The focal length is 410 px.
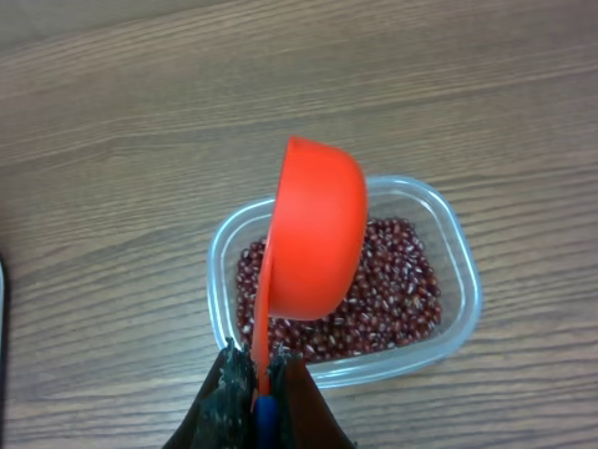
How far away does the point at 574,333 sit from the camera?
0.988ft

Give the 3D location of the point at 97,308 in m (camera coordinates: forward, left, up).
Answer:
(0.314, 0.162, -0.067)

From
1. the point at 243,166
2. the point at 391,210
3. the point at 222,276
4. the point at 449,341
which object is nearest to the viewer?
the point at 449,341

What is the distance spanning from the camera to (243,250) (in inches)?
10.68

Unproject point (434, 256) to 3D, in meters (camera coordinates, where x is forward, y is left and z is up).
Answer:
(0.273, -0.089, -0.021)

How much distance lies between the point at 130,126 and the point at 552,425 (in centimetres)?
41.4

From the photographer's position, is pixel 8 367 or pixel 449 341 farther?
pixel 8 367

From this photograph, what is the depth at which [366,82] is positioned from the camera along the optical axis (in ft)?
1.270

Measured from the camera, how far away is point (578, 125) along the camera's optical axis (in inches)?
14.31

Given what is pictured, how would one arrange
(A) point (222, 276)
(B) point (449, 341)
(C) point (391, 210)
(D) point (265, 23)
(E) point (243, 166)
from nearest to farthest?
(B) point (449, 341), (A) point (222, 276), (C) point (391, 210), (E) point (243, 166), (D) point (265, 23)

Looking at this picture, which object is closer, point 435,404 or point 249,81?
point 435,404

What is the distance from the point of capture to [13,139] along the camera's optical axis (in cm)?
37.6

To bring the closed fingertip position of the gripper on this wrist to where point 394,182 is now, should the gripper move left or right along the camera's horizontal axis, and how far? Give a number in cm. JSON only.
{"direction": "right", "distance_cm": 6.7}

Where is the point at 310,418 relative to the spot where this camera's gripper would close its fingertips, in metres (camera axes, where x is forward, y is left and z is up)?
(-0.032, -0.008, 0.004)

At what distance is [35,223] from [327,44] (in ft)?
1.063

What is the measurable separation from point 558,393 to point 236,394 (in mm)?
299

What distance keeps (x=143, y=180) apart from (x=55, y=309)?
0.130m

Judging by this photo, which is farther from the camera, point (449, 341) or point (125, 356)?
point (125, 356)

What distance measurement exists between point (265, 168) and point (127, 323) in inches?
6.74

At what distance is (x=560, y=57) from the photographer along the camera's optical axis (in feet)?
1.283

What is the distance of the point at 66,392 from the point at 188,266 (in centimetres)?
12.9

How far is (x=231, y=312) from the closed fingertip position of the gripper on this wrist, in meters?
0.157

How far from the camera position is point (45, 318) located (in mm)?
311

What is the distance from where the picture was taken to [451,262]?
25.4 cm

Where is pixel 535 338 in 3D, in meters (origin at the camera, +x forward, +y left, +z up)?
(0.300, -0.169, -0.082)

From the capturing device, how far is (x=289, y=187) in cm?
10.5

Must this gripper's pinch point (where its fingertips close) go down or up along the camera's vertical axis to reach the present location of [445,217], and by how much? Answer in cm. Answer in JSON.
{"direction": "up", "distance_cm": 3.9}
